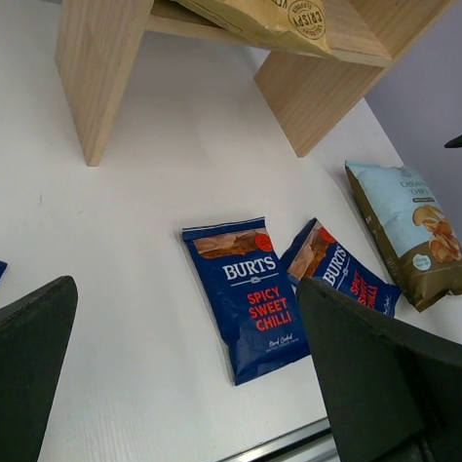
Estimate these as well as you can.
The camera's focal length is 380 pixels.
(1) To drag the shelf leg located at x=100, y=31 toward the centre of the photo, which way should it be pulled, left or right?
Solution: right
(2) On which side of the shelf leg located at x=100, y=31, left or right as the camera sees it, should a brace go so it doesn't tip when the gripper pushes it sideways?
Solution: left
